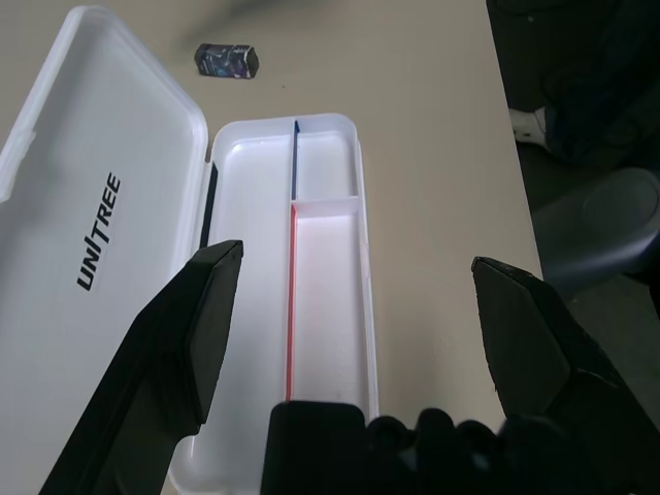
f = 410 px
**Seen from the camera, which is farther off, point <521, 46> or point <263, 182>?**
point <521, 46>

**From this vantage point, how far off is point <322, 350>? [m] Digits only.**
0.187

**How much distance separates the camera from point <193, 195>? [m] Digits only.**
0.224

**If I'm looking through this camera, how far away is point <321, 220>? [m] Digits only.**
0.221

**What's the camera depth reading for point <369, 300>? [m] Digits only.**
0.192

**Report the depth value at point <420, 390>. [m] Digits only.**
0.176

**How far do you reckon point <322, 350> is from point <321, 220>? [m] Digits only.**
0.070

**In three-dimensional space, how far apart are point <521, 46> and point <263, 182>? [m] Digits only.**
1.367

